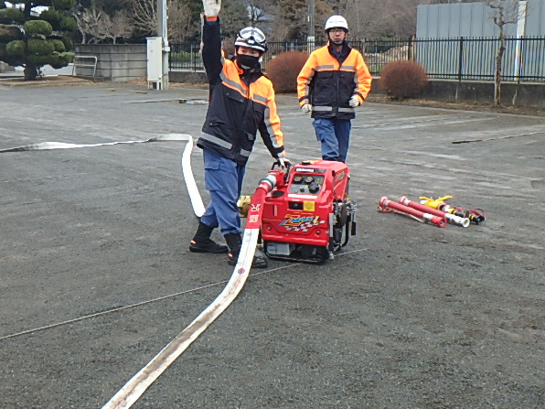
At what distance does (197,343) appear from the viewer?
4663 millimetres

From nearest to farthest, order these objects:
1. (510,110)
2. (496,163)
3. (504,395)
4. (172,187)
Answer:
1. (504,395)
2. (172,187)
3. (496,163)
4. (510,110)

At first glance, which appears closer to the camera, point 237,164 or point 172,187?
point 237,164

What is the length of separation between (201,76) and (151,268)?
28.0 m

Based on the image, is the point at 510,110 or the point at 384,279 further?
the point at 510,110

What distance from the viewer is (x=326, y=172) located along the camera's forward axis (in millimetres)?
6389

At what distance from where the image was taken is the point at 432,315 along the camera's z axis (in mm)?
5186

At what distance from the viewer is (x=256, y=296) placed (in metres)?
5.53

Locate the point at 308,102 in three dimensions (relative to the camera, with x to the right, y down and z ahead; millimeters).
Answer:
(428, -1202, 9226)

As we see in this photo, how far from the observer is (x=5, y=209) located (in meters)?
8.52

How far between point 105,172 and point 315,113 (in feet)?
11.0

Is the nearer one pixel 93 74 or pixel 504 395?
pixel 504 395

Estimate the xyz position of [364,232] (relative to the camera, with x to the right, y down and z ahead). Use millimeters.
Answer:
(872, 269, 7406)

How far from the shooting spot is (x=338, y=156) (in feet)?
29.5

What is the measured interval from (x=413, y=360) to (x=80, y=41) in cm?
5670

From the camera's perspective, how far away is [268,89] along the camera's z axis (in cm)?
646

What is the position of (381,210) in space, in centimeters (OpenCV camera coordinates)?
(116, 7, 827)

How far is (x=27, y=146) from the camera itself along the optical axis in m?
12.9

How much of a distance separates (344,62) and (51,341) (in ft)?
17.8

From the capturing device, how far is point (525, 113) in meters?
19.9

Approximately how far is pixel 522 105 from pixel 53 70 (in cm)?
3784

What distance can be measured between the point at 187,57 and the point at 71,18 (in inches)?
250

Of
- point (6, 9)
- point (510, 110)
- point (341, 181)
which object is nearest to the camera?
point (341, 181)
